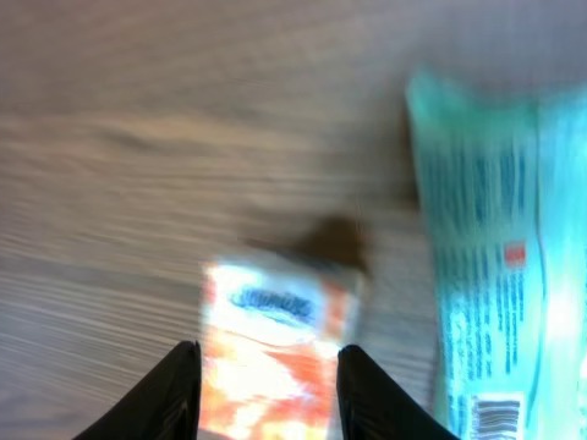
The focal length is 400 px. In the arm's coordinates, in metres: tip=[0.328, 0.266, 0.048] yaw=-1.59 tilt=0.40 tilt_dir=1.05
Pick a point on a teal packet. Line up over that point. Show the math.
Teal packet: pixel (558, 373)
Where the gripper would land: (326, 279)
Error right in the picture ~ 0.073 m
Error up in the picture ~ -0.018 m
Picture right, in the arm's axes = (cos(yaw), sin(yaw)) = (cos(-1.59), sin(-1.59)) = (-0.019, -1.000)
Picture up, in the arm's axes = (-sin(yaw), cos(yaw)) = (1.000, -0.019)
Move = error right * picture right + error up * picture up = 0.073 * (-0.019, -1.000) + (-0.018) * (1.000, -0.019) = (-0.019, -0.073) m
Goal = tip + move = (0.328, 0.266) + (-0.019, -0.073) = (0.309, 0.193) m
Length of the move = sqrt((-0.019)**2 + (-0.073)**2) = 0.075 m
Lined up already (within 0.02 m)? 0.075 >= 0.02, so no
